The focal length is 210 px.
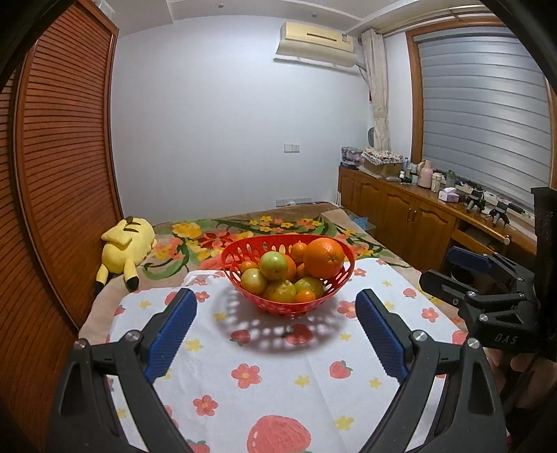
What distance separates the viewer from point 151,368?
0.204 feet

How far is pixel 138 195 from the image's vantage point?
6.147ft

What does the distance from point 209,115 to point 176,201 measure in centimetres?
93.5

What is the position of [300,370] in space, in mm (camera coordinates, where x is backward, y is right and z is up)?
(-271, 35, -210)

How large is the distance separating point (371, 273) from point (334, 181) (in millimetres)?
2103

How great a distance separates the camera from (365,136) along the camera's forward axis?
2272 mm

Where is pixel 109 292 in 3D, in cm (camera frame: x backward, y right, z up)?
(-64.4, -67.9, -25.0)

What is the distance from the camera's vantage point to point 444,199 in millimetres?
1164

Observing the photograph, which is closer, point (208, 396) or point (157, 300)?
point (208, 396)

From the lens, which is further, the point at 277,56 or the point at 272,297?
the point at 277,56

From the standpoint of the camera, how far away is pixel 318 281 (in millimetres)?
388

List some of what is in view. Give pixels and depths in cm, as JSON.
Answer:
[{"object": "red perforated basket", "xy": [234, 254], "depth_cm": 43.7}, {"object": "yellow plush toy", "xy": [124, 245], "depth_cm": 78.9}, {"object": "green apple", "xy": [275, 266], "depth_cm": 35.7}, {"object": "white tablecloth", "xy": [272, 362], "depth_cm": 28.6}]

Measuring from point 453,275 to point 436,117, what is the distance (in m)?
1.397

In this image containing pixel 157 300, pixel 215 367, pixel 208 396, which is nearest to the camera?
pixel 208 396

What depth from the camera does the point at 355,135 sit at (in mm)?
2241

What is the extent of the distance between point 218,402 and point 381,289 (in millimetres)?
398

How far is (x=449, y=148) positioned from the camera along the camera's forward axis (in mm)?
1313

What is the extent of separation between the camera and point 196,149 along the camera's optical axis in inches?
73.77
